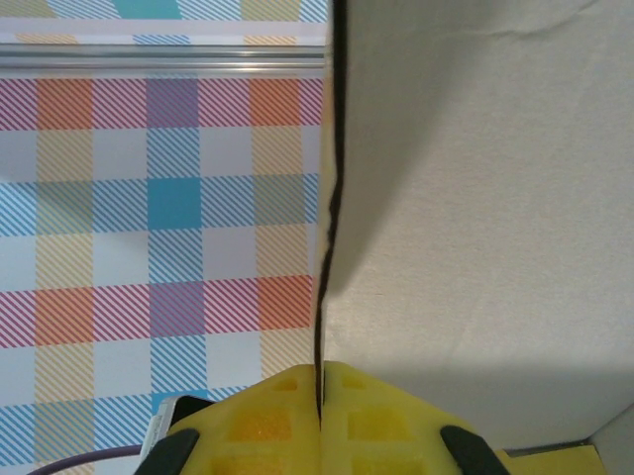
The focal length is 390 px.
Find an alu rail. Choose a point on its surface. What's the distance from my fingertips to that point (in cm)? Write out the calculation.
Where the fingertips would meet: at (318, 385), depth: about 9.3 cm
Alu rail: at (158, 61), depth: about 64.6 cm
Forward = object depth - fingertip depth = 64.6 - 9.3 = 55.3 cm
Right of the fingertips: about -25.8 cm
Down from the fingertips: about -33.2 cm
Distance = sqrt(forward^2 + right^2 + down^2) = sqrt(55.3^2 + (-25.8)^2 + (-33.2)^2) = 69.5 cm
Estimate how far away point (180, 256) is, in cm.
63.7
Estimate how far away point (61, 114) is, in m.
0.64
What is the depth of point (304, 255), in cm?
65.8
